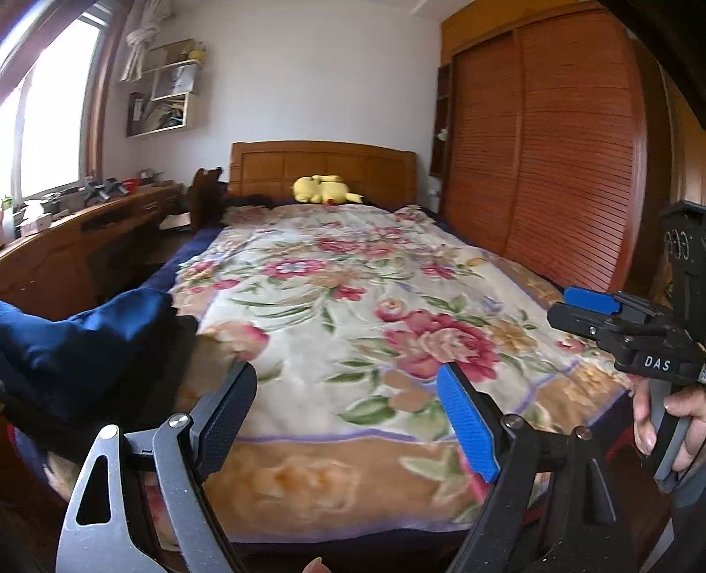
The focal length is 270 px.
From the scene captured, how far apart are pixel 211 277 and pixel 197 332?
298 millimetres

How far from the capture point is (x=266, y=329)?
0.54 meters

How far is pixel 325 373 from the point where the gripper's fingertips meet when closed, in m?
0.33

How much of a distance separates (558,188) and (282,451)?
121.4 centimetres

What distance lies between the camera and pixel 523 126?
866 millimetres

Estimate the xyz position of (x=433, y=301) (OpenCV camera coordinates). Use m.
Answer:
(0.241, 0.015, 0.720)

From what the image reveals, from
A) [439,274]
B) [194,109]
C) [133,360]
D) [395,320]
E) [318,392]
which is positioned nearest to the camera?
[133,360]

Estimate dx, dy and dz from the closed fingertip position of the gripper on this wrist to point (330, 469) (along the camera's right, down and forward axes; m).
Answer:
(-0.017, 0.163, 0.135)

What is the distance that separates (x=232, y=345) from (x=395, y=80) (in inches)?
84.57

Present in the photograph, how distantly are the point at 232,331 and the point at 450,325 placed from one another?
1.625ft

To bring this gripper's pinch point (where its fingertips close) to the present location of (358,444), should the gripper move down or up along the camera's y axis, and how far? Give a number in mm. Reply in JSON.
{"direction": "down", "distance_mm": 159}

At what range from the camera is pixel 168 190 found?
1469 mm

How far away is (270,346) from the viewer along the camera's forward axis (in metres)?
0.50

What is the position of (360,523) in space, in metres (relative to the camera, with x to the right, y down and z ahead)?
(0.015, 0.240, 0.212)

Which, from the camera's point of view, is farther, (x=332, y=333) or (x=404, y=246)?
(x=404, y=246)

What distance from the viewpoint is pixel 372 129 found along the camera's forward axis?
1780 mm

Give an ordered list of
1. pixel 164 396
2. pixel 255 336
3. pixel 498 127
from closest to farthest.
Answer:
pixel 164 396 < pixel 255 336 < pixel 498 127

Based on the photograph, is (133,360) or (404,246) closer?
(133,360)

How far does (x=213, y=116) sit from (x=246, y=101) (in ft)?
0.86

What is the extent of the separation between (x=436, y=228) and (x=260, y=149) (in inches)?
51.79

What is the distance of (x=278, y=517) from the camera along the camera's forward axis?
20.3 centimetres

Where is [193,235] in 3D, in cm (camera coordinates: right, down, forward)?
(-72.4, -29.0, 112.9)

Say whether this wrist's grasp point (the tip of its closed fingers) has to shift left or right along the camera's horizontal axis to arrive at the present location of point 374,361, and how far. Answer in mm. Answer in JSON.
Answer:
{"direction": "right", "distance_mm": 54}

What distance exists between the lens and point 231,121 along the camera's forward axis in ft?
5.07

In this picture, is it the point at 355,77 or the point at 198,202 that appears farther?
the point at 355,77

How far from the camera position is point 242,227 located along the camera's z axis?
4.230 feet

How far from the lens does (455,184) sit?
5.061 ft
